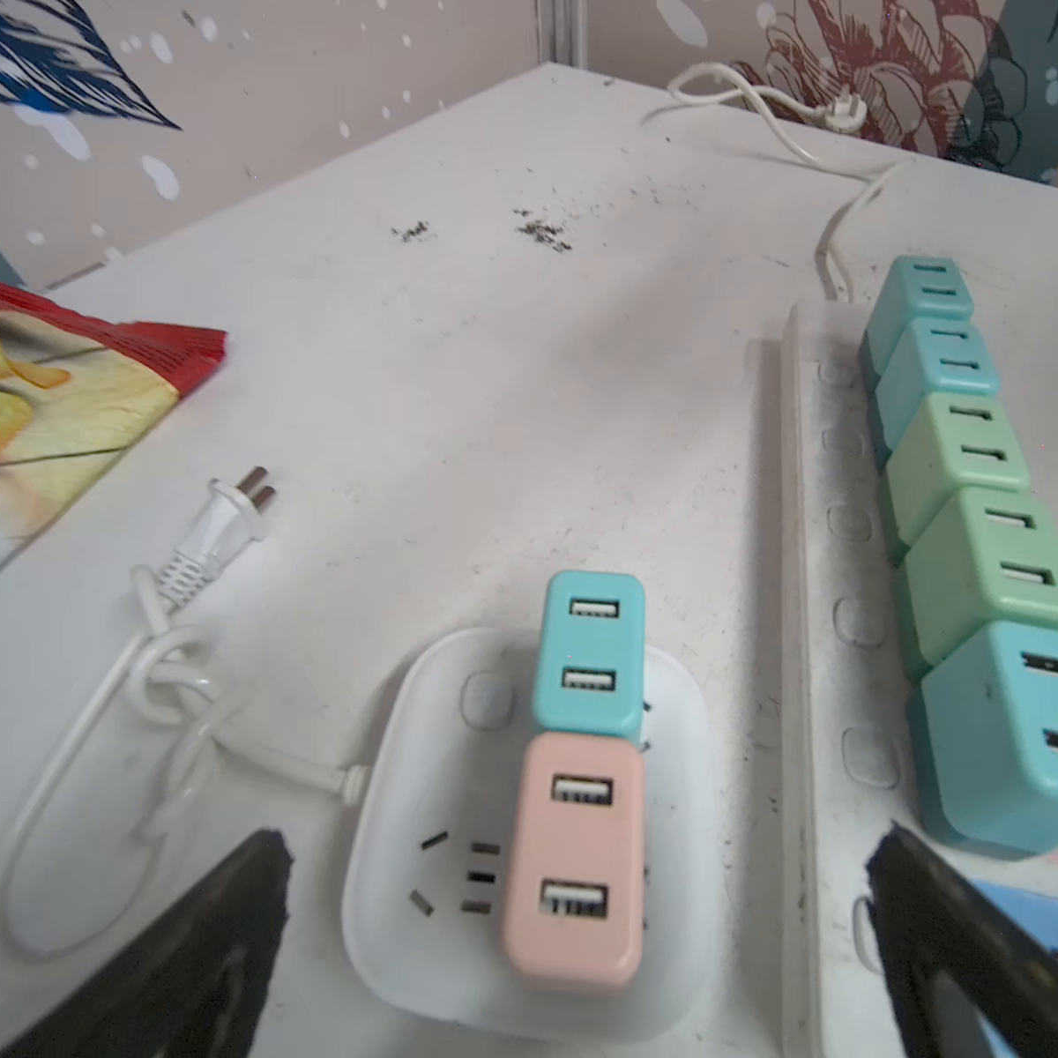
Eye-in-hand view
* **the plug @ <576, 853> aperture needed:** 0.026 m
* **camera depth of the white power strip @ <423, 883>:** 0.156 m
